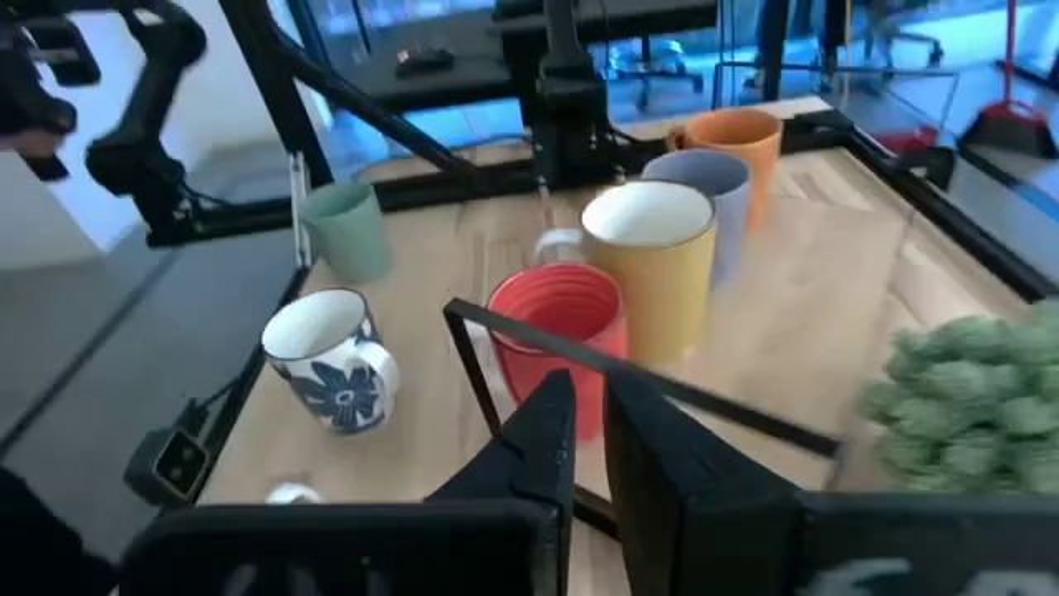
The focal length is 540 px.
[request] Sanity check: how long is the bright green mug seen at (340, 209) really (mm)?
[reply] ~119 millimetres
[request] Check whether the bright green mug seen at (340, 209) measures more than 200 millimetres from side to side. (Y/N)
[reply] N
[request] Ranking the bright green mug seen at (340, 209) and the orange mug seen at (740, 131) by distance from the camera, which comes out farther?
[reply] The bright green mug
